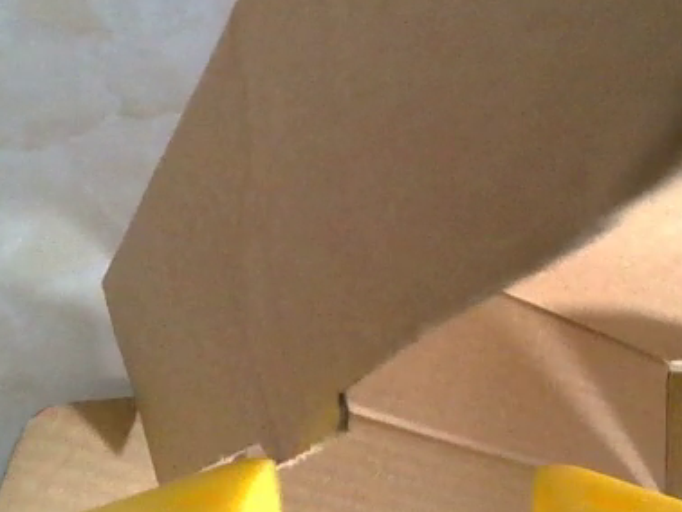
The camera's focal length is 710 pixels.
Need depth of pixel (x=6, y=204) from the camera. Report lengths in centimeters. 16.4
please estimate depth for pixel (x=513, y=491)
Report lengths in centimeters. 20.1
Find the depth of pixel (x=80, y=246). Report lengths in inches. 6.7
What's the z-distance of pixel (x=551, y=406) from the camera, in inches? 8.5
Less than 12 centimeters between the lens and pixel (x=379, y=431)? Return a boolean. False
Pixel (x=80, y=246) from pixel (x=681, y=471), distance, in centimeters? 20.1
